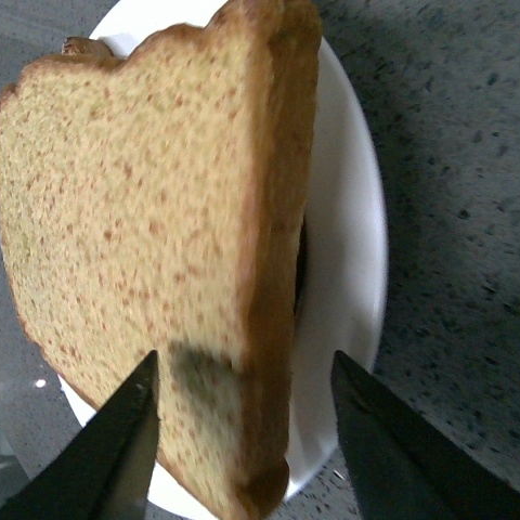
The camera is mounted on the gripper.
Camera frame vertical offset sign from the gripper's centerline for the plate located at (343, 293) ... up
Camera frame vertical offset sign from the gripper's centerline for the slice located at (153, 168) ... up
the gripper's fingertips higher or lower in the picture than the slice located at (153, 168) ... lower
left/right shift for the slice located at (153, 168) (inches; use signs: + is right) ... -0.8
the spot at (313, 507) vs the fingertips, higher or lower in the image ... lower
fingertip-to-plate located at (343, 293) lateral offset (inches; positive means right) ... 1.1
